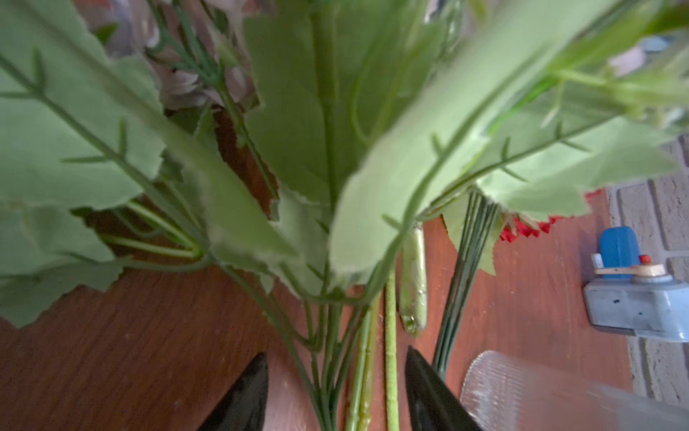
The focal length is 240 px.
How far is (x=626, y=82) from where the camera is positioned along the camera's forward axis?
53 millimetres

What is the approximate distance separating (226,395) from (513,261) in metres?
0.286

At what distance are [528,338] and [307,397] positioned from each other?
0.806 feet

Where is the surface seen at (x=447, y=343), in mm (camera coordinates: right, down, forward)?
(63, 66, 141)

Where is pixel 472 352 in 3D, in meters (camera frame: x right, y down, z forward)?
(0.109, 0.099, 0.196)

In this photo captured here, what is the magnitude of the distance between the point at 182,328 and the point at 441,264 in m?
0.174

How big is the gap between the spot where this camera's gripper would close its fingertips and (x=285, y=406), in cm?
4.6

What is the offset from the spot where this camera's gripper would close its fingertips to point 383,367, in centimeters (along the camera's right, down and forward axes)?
(2.7, 3.3, 5.3)

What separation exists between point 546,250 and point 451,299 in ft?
0.820

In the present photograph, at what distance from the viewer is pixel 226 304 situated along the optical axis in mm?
110

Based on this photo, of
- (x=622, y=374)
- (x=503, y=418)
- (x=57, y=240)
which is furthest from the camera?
(x=622, y=374)

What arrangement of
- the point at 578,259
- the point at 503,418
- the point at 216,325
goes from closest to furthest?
1. the point at 216,325
2. the point at 503,418
3. the point at 578,259

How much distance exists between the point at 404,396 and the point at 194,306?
13.4 centimetres

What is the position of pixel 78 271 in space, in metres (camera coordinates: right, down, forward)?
(-0.091, 0.016, 0.085)

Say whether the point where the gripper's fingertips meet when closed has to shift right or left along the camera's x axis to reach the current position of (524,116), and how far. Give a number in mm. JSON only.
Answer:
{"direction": "right", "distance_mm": 52}

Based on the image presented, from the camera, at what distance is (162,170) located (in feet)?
0.244

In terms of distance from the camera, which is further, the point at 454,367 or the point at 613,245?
the point at 613,245

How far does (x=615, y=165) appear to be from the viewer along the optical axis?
70 mm

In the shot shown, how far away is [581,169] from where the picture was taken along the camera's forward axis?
2.87 inches

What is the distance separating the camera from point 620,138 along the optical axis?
0.220 feet

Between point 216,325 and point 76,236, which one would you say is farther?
point 216,325

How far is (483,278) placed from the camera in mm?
221

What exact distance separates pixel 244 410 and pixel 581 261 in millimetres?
491

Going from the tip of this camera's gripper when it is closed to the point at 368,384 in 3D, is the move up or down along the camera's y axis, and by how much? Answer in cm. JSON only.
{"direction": "down", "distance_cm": 3.3}

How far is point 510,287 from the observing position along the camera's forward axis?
0.245 m

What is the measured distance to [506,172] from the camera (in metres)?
0.079

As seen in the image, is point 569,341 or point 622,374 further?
point 622,374
